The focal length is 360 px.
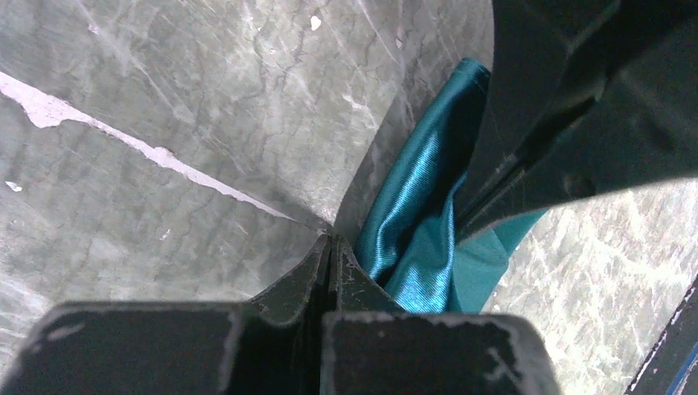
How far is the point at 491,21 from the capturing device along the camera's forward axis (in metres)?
0.158

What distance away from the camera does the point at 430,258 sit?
148 millimetres

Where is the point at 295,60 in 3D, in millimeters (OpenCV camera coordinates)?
(-19, -51, 130)

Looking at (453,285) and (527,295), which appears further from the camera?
(527,295)

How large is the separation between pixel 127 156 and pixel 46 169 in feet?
0.075

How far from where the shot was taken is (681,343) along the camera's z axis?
0.306 meters

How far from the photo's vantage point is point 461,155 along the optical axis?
0.505 feet

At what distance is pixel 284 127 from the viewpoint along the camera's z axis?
0.441ft

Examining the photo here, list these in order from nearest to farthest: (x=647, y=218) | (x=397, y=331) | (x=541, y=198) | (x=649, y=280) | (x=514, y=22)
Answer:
(x=397, y=331) < (x=514, y=22) < (x=541, y=198) < (x=647, y=218) < (x=649, y=280)

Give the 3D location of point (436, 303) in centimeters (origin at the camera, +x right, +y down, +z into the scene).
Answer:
(3.7, 4.3, 14.7)

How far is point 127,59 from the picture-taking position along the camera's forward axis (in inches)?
4.36

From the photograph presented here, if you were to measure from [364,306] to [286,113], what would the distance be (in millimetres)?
83

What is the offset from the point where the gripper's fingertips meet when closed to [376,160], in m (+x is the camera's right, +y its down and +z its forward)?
(0.018, -0.034, 0.003)

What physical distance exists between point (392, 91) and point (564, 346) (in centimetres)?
21.8

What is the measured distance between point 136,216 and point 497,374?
0.416 ft

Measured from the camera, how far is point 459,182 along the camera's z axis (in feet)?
0.507

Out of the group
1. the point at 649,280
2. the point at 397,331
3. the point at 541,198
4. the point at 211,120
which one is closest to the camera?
the point at 397,331

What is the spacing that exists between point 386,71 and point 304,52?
0.035 metres

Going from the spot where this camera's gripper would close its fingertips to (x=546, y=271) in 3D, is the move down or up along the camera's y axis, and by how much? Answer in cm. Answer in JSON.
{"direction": "down", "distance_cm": 2.6}

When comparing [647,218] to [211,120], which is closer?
[211,120]

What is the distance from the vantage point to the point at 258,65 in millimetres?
126

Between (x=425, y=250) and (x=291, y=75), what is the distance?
0.088 m

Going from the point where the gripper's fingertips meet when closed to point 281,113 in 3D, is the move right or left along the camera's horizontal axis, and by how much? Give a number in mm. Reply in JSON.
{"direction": "left", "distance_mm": 19}

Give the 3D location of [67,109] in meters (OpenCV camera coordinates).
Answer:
(-0.086, -0.028, 0.108)

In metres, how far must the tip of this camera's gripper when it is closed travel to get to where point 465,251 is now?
0.063

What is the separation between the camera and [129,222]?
0.122 metres

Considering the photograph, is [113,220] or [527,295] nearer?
[113,220]
